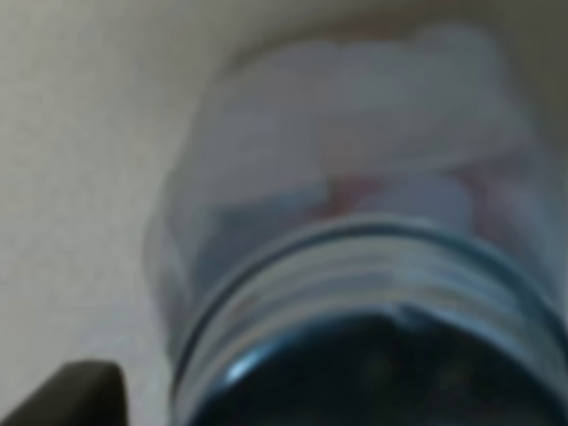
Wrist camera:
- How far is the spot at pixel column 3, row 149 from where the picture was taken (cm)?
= 16.2
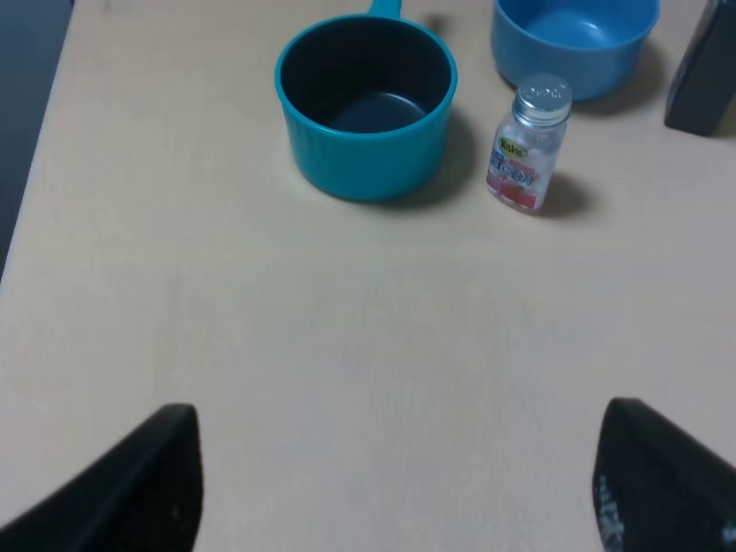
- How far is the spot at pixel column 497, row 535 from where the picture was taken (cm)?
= 31.8
